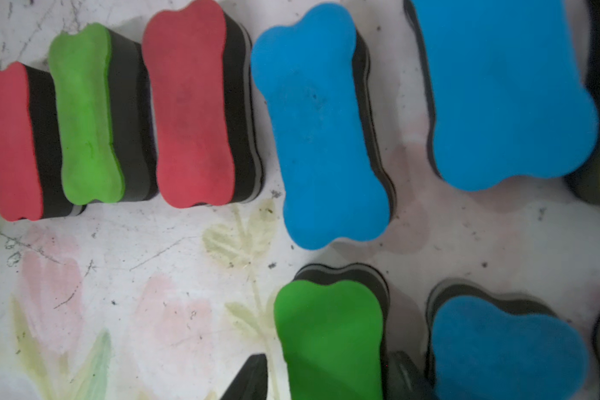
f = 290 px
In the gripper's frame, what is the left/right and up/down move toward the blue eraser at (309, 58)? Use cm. left by 0.6 / up by 8.5
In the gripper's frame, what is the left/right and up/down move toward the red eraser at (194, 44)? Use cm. left by 4.9 / up by 9.0
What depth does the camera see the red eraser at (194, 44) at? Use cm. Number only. 10.7
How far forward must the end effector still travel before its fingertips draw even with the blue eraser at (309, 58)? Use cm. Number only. 4.0
